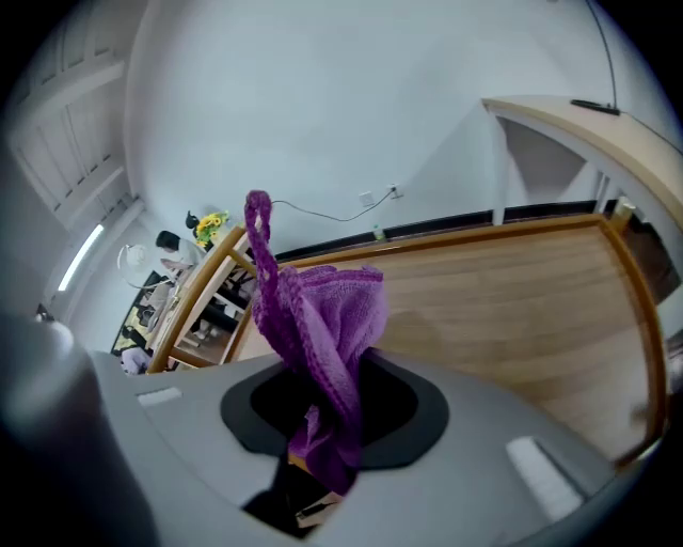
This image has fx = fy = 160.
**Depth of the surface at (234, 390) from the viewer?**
5.0 centimeters

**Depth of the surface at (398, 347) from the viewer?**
15.3 centimeters

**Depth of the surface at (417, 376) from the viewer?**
6.3 centimeters

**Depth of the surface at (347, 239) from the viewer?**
137.7 centimeters

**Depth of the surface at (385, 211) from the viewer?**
106.4 centimeters

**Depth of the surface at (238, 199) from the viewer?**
135.8 centimeters

